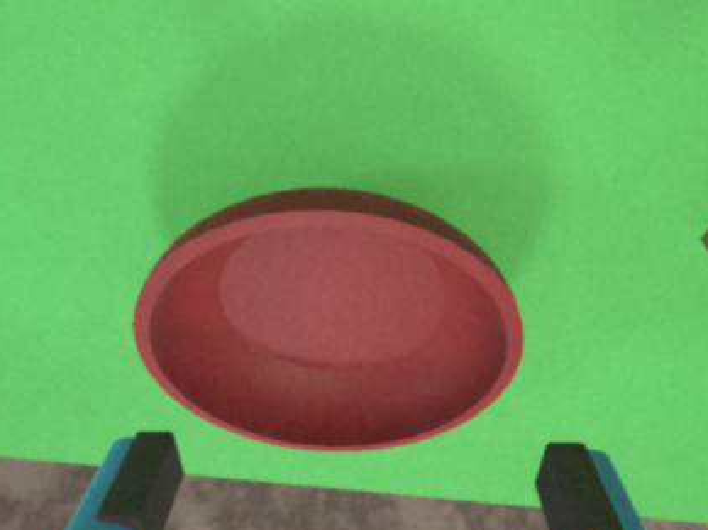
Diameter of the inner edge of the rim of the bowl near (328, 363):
3.8 inches
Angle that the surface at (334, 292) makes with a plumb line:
90 degrees
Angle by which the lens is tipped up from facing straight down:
43 degrees
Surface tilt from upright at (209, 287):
57 degrees
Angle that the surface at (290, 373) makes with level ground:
33 degrees
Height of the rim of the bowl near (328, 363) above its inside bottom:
0.9 inches
